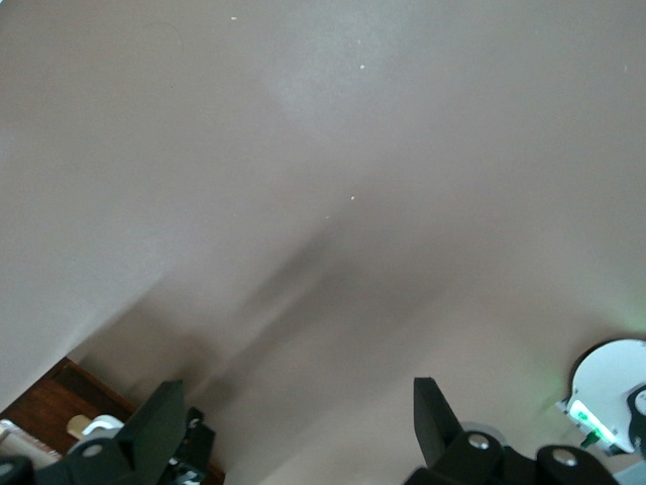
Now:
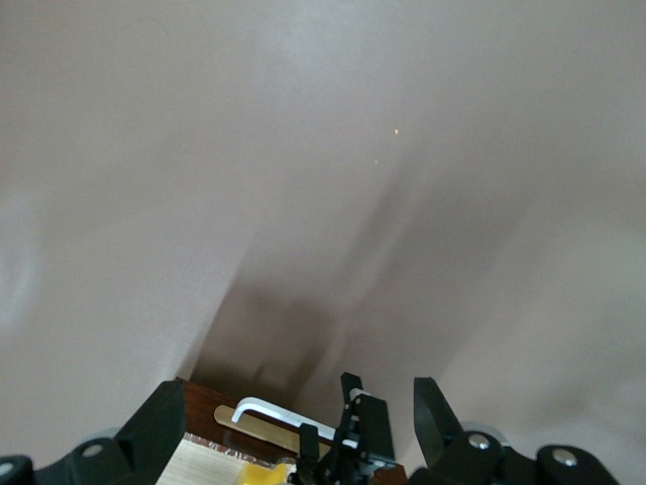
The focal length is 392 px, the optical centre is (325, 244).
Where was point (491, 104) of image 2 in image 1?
[435, 201]
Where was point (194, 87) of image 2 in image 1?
[189, 95]
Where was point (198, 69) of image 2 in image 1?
[198, 81]
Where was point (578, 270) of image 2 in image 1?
[465, 359]
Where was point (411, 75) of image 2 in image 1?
[378, 154]
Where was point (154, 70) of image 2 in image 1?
[159, 68]
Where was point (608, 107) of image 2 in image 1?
[525, 237]
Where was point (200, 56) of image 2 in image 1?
[204, 71]
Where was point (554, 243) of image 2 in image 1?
[452, 331]
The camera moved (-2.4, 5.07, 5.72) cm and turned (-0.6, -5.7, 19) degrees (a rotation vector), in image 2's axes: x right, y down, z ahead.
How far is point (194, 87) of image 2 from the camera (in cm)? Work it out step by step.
In image 1: (189, 95)
Lens distortion: small
With the camera's turn undone = (189, 95) rotated by (0.6, 5.7, -19) degrees = (190, 140)
Shift in y = 140 − 87 = 53 px
Pixels from centre = 140 − 244 = -104 px
Depth = (focal length × move down − pixels from centre × move ahead) / shift = (392 × 5.07 − (-104) × 5.72) / 53 = (1987.44 − (-594.88)) / 53 = 2582.32 / 53 = 48.7 cm
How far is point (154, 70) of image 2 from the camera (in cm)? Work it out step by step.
In image 1: (159, 68)
Lens distortion: small
With the camera's turn undone = (159, 68) rotated by (0.6, 5.7, -19) degrees = (156, 126)
Shift in y = 126 − 70 = 56 px
Pixels from centre = 126 − 244 = -118 px
Depth = (focal length × move down − pixels from centre × move ahead) / shift = (392 × 5.07 − (-118) × 5.72) / 56 = (1987.44 − (-674.96)) / 56 = 2662.4 / 56 = 47.5 cm
